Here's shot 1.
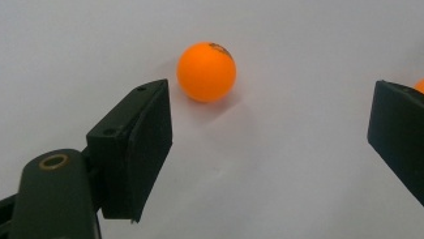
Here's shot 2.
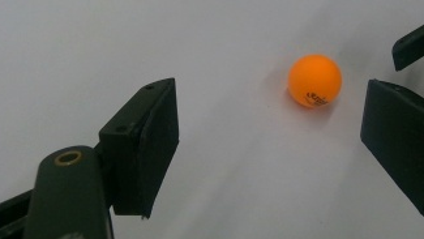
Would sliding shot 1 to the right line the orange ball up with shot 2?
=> Yes
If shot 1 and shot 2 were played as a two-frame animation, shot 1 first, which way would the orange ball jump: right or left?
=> Right
